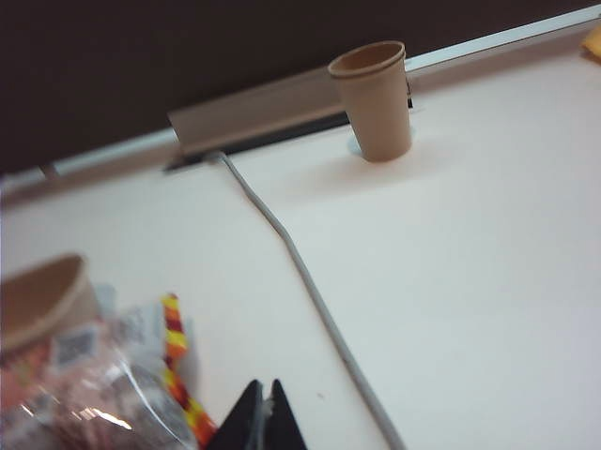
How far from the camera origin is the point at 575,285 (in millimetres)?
249

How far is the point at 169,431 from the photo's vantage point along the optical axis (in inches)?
8.60

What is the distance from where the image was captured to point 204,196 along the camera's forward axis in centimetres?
52.7

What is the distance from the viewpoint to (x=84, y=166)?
2.672ft

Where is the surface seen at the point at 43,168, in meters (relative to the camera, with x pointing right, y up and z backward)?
(-0.497, 0.105, -0.813)

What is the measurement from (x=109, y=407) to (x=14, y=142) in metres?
0.742

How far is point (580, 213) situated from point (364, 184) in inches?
7.26

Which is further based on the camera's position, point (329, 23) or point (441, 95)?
point (329, 23)

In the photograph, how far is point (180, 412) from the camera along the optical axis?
0.759 feet

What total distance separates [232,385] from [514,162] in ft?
0.948

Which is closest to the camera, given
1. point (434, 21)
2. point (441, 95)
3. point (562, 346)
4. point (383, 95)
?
point (562, 346)

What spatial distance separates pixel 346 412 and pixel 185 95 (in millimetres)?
590

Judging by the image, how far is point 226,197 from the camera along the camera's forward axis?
502 millimetres

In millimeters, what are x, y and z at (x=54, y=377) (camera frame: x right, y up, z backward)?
(-139, -85, -238)

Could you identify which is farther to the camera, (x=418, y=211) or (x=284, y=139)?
(x=284, y=139)

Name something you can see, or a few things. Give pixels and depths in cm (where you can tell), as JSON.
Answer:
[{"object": "grey cable", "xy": [310, 290]}, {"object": "cup", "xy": [375, 100], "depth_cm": 40.1}]

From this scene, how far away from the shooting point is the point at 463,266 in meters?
0.289

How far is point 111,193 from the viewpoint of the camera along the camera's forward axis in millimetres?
645
